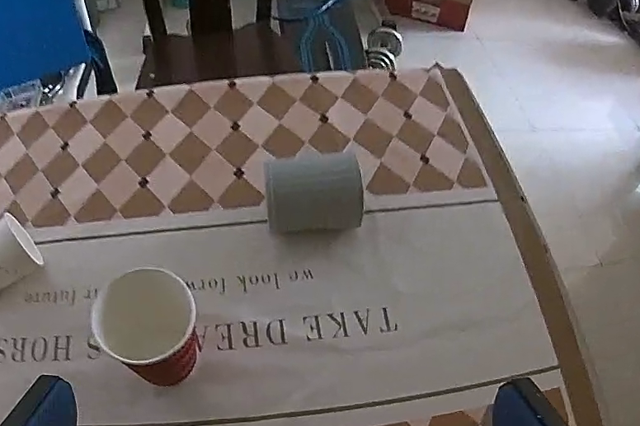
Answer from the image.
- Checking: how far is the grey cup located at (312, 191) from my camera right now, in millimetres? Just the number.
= 531
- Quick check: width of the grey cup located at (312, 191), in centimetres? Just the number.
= 10.2
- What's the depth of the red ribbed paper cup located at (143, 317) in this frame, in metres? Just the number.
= 0.438
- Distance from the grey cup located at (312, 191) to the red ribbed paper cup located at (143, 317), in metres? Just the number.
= 0.216
